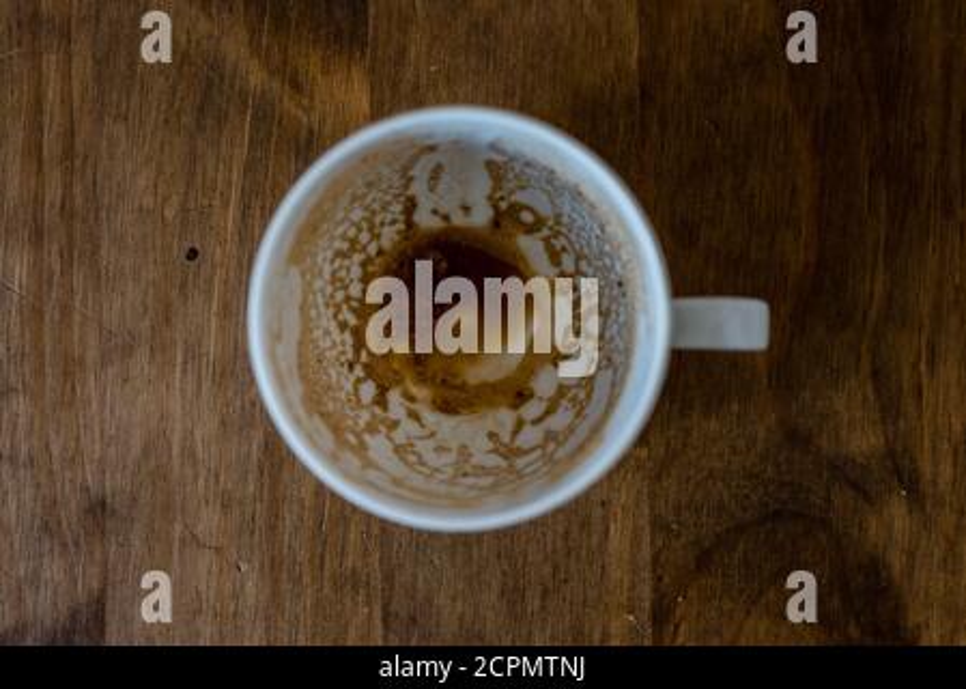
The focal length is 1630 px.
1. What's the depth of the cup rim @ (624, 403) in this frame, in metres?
I'd estimate 0.339 m.
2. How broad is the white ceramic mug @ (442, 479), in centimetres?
Around 8.8 cm, I'd say.
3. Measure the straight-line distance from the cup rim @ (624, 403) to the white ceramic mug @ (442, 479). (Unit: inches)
About 1.8 in apart.
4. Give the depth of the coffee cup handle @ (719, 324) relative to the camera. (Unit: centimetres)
Around 33.9 cm.
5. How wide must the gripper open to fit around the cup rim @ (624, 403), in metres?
Probably around 0.087 m.
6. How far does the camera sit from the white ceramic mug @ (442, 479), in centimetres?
The depth is 35.4 cm.
